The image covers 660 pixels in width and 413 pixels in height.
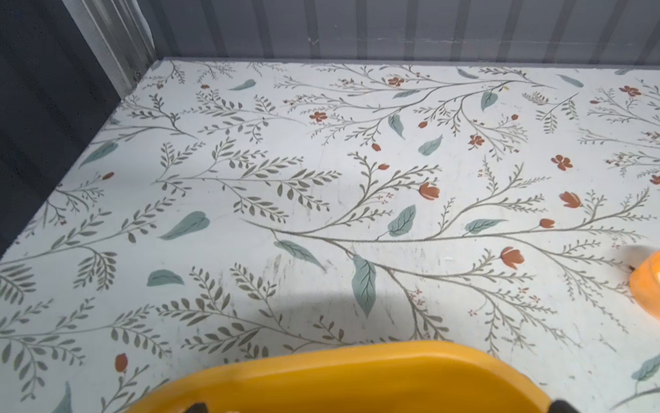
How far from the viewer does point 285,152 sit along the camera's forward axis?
0.29 meters

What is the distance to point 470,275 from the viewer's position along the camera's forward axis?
0.20 m

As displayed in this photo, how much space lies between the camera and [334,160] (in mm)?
280

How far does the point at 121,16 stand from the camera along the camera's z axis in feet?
1.36

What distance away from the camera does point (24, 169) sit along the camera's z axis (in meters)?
0.33

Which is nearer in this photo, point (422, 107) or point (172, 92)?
point (422, 107)

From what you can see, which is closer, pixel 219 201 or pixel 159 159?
pixel 219 201

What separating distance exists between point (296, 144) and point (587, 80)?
0.30 m

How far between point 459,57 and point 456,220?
25.9 centimetres

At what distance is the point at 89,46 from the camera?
0.41 metres

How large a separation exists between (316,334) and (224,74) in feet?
0.94

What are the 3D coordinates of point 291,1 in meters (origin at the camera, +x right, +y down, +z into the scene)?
(-0.038, -0.208, 0.393)

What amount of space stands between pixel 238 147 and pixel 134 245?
104 mm

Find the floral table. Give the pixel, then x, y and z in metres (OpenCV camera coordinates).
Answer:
(312, 188), at (-0.011, -0.012, 0.262)

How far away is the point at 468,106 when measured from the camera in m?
0.31

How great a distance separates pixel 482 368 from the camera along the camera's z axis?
0.350 ft

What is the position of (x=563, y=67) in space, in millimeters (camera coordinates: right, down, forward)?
(263, -146, 354)

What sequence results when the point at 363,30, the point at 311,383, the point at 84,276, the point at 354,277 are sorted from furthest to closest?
the point at 363,30 > the point at 84,276 > the point at 354,277 > the point at 311,383

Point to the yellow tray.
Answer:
(365, 365)
